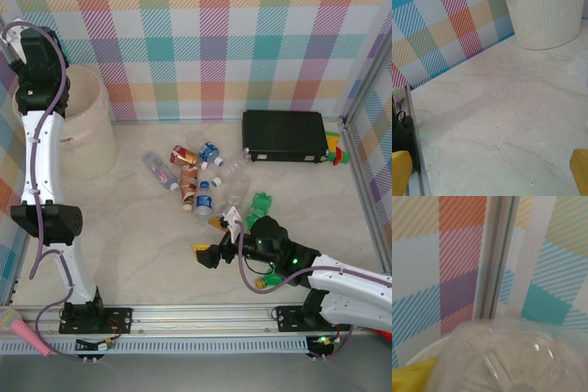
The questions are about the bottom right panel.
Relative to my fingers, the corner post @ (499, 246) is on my left.
